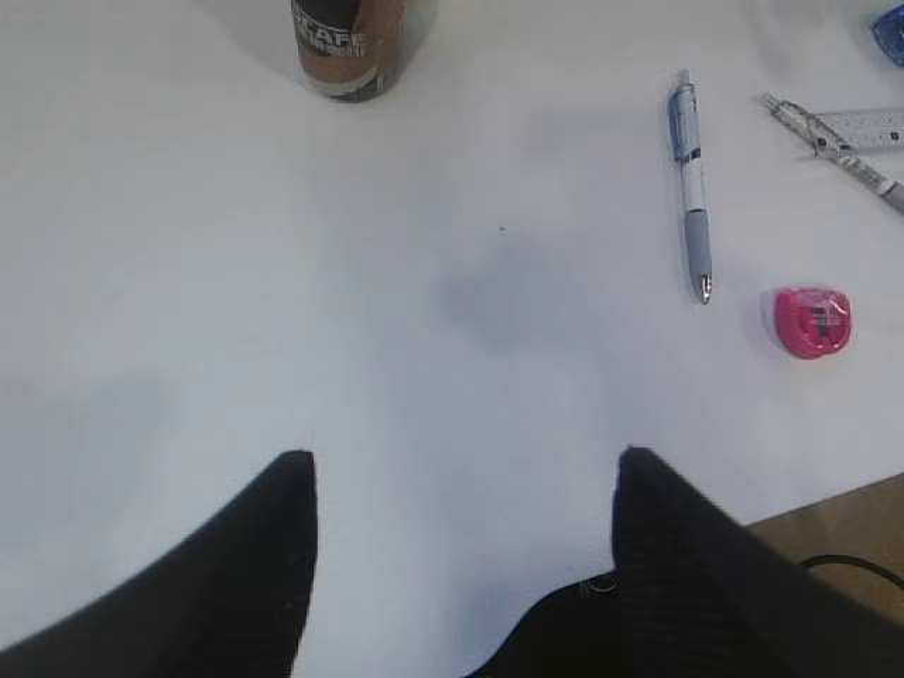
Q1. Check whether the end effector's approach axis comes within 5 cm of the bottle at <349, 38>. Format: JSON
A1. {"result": false}

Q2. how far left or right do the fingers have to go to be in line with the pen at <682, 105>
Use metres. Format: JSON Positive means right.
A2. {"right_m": 0.135}

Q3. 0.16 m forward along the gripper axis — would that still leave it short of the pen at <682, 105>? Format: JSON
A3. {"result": true}

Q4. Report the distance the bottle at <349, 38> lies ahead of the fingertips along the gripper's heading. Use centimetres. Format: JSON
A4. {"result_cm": 27.2}

